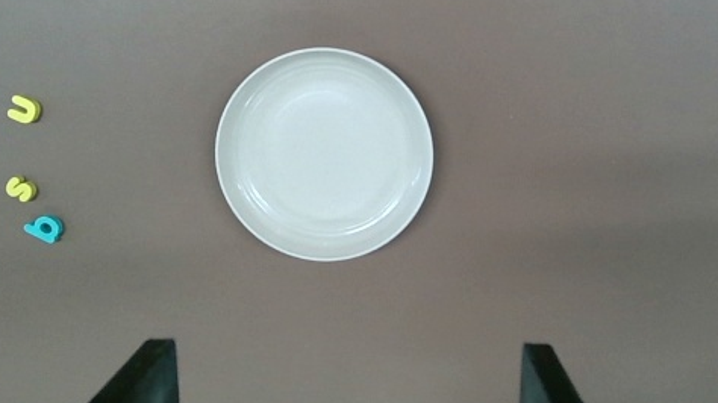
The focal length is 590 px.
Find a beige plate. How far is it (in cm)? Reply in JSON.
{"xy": [324, 156], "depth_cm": 55.6}
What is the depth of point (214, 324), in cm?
59.6
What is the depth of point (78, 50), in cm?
54.8
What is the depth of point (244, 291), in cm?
58.9
